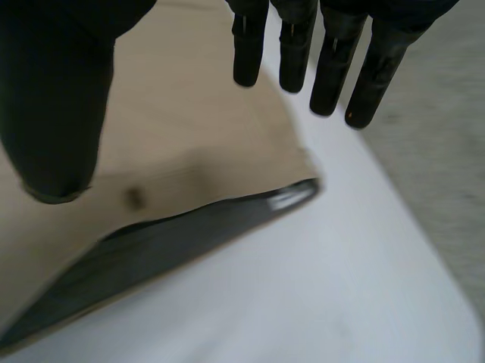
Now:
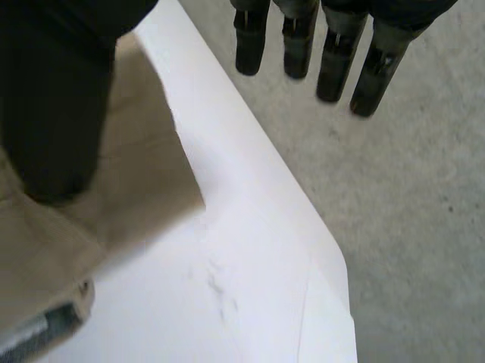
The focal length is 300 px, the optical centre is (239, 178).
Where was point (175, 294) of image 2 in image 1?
[312, 327]
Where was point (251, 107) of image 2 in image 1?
[383, 168]
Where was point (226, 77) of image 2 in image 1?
[359, 142]
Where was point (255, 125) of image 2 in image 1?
[384, 185]
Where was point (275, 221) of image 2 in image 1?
[396, 280]
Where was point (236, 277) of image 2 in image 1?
[356, 324]
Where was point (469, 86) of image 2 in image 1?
out of view
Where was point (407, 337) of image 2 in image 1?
out of view
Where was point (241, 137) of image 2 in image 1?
[370, 200]
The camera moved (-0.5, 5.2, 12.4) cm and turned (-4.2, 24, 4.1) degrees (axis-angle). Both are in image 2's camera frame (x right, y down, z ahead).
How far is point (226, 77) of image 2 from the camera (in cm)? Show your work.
Match in image 1: (359, 142)
Lens distortion: small
Without the rotation = (359, 142) rotated by (4.2, -24, -4.1) degrees = (225, 119)
Disparity in y = 119 - 77 = 42 px
Pixels from centre = 119 - 178 = -59 px
Depth = (focal length × move down - pixels from centre × move ahead) / disparity = (300 × 5.2 - (-59) × 12.4) / 42 = (1560 - (-731.6)) / 42 = 2291.6 / 42 = 54.6 cm
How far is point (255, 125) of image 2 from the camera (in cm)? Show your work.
Match in image 1: (384, 185)
Lens distortion: small
Without the rotation = (384, 185) rotated by (4.2, -24, -4.1) degrees = (248, 158)
Disparity in y = 158 - 125 = 33 px
Pixels from centre = 158 - 178 = -20 px
Depth = (focal length × move down - pixels from centre × move ahead) / disparity = (300 × 5.2 - (-20) × 12.4) / 33 = (1560 - (-248)) / 33 = 1808 / 33 = 54.8 cm
